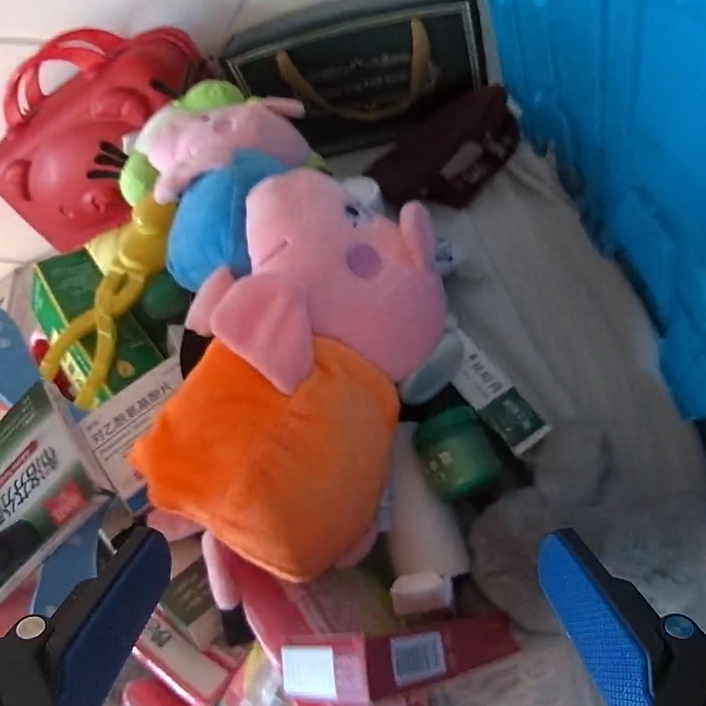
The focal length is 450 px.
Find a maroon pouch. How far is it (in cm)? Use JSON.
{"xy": [451, 151], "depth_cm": 35.9}
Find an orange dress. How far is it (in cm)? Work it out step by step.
Position in the image: (285, 462)
Edge pixels: (219, 541), (337, 341)
Size in the image = sqrt((337 - 219)^2 + (541 - 341)^2) = 232 px
Real size ≈ 9.6 cm
Depth = focal length * real size / size in the image = 450 * 9.6 / 232 = 18.6 cm
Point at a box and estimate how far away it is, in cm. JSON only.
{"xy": [16, 478], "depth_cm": 18.9}
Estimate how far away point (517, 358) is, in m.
0.297
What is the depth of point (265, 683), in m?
0.184
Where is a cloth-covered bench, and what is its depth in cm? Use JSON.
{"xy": [580, 341], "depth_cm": 29.3}
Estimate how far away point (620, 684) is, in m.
0.060
